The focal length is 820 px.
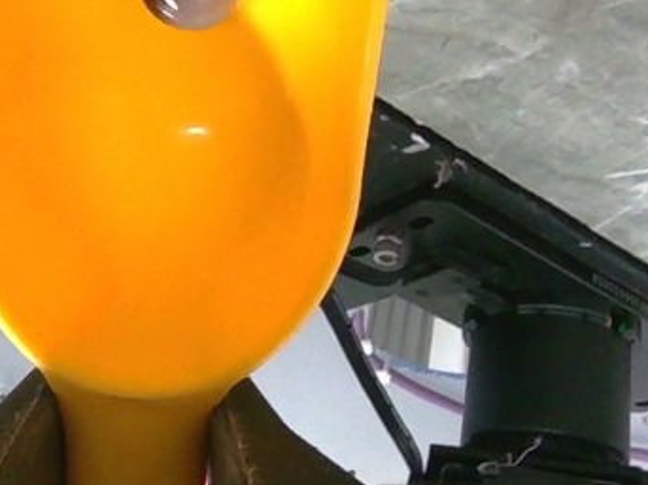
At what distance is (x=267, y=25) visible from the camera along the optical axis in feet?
0.370

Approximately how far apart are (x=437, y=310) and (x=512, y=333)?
0.163ft

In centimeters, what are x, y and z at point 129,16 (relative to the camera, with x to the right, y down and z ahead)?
(-2.7, -3.2, 11.3)

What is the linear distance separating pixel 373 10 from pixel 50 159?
0.164ft

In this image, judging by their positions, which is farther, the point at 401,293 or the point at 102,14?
the point at 401,293

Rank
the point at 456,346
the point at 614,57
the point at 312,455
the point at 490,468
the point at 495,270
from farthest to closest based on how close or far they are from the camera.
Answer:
the point at 456,346 → the point at 495,270 → the point at 490,468 → the point at 614,57 → the point at 312,455

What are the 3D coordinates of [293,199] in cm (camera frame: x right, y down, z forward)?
(-0.5, -0.6, 11.7)

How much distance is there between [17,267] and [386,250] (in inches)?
9.61

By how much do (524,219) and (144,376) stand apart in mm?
235

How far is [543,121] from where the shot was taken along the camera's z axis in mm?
276

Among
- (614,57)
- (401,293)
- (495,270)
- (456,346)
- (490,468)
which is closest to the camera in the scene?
(614,57)

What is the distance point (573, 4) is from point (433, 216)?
0.355 ft

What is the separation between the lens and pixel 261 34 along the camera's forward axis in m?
0.113

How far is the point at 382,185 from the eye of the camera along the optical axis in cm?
31.8

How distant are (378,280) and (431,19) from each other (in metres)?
0.153

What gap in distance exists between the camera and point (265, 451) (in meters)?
0.095

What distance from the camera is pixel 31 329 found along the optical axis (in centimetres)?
11.4

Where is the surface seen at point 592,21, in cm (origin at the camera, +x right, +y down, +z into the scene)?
(7.0, -5.9, 23.8)

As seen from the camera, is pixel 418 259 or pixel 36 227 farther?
pixel 418 259

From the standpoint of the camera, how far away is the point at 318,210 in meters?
0.116

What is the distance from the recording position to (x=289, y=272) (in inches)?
4.62

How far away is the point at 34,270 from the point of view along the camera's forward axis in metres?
0.116
